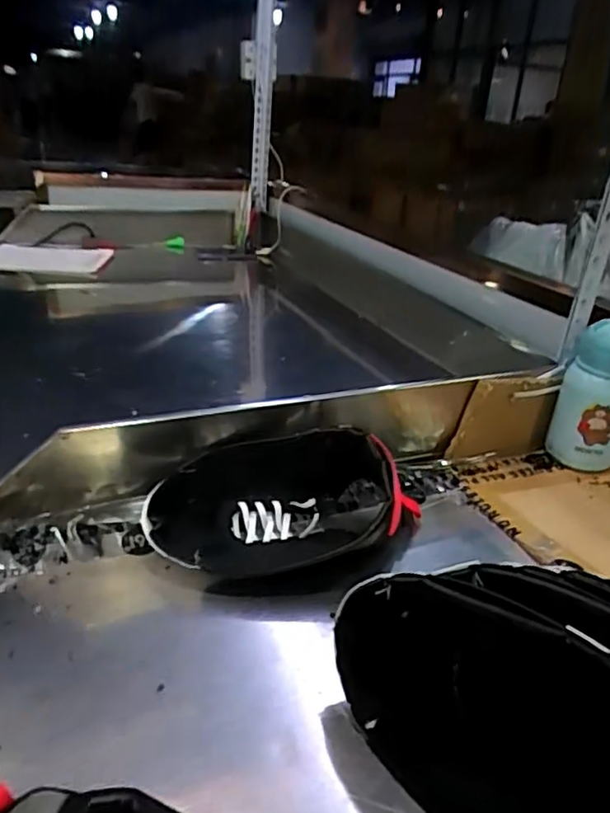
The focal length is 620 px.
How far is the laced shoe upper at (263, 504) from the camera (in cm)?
58.3
